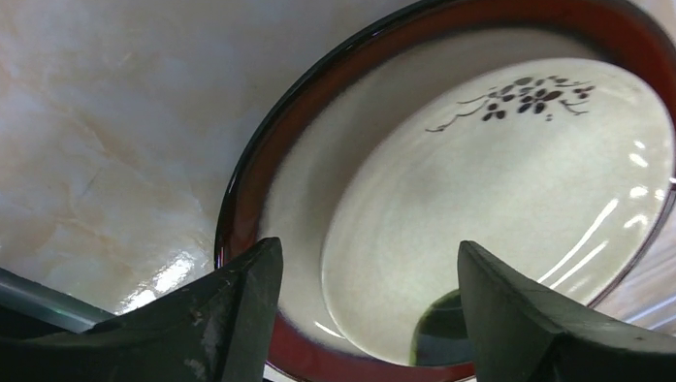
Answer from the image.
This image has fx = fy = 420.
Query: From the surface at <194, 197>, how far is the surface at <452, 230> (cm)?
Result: roughly 10.5 centimetres
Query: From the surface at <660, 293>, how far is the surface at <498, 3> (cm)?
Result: roughly 26.1 centimetres
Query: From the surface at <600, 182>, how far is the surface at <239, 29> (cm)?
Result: roughly 16.1 centimetres
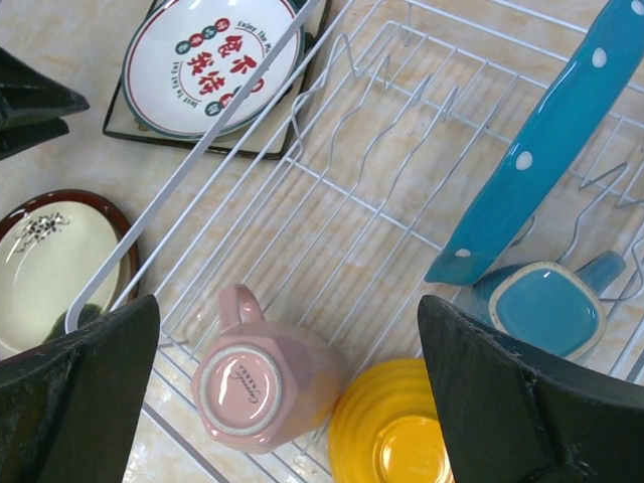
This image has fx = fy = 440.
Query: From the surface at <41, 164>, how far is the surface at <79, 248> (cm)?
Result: roughly 13.8 centimetres
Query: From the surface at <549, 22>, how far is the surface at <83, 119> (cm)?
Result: roughly 50.2 centimetres
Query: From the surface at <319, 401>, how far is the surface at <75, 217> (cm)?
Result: roughly 31.6 centimetres
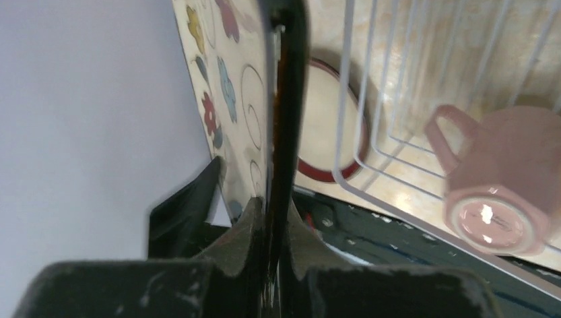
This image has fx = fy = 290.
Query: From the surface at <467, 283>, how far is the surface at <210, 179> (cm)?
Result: roughly 17.8 centimetres
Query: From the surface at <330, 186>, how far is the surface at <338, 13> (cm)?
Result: roughly 27.3 centimetres
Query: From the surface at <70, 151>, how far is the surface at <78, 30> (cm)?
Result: roughly 23.0 centimetres
